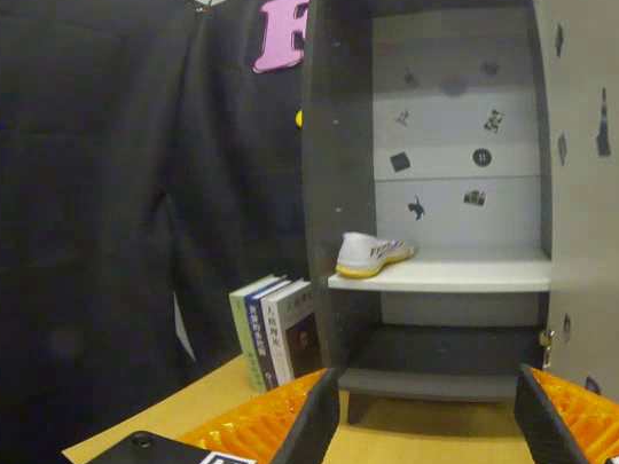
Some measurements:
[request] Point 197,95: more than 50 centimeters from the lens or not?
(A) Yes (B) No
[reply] (A) Yes
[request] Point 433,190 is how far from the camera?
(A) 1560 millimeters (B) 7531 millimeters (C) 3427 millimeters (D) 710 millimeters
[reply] (D) 710 millimeters
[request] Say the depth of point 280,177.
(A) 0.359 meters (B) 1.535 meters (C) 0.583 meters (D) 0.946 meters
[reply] (D) 0.946 meters
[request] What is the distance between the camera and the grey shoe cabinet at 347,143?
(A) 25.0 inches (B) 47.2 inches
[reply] (A) 25.0 inches
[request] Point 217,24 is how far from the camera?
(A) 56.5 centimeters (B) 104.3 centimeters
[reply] (B) 104.3 centimeters
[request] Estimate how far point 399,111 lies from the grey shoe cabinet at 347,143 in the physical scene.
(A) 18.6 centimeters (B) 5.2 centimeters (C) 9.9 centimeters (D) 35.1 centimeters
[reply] (A) 18.6 centimeters
